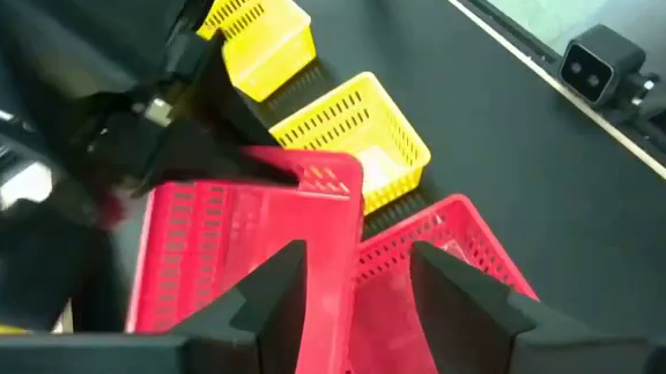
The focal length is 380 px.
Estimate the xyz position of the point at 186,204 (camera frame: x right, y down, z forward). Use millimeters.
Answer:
(-76, 9, 194)

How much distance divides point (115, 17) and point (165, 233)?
10.7cm

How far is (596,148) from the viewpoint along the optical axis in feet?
1.006

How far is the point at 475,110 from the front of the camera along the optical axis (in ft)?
1.172

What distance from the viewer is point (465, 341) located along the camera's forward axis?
7.3 cm

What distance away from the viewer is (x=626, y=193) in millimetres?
287

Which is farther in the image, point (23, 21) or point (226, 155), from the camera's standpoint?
point (226, 155)

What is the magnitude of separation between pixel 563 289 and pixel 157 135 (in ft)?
0.943

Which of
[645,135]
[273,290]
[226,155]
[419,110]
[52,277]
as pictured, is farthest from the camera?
[419,110]

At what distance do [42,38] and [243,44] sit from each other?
426 mm

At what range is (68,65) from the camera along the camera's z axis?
0.378ft

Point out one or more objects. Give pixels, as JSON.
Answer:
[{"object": "lifted basket", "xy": [242, 229]}]

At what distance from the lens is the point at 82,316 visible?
0.407 meters

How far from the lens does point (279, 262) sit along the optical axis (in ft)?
0.286

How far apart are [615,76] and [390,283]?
0.758 feet

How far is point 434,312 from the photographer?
0.288 ft

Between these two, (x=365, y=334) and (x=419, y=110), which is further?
(x=419, y=110)

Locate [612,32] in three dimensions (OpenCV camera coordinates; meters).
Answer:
(0.213, -0.118, 0.288)
